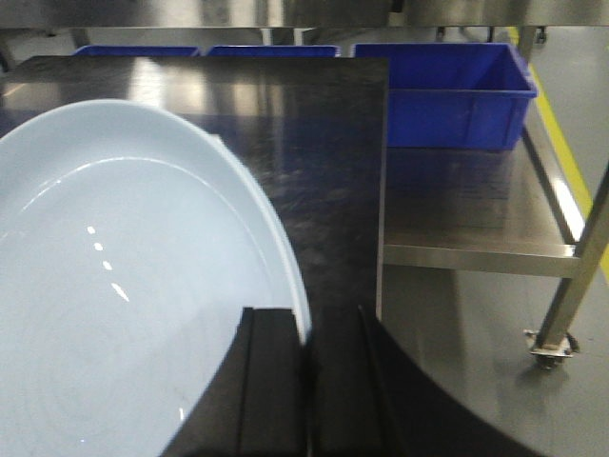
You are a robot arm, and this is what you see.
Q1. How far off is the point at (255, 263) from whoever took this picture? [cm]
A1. ~16.3 cm.

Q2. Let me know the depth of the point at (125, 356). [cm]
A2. ~17.8 cm.

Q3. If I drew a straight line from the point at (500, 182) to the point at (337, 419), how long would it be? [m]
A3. ~1.133 m.

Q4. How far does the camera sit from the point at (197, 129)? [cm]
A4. ~15.5 cm.

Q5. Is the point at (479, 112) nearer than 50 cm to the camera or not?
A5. No.

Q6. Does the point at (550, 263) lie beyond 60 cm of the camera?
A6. Yes.

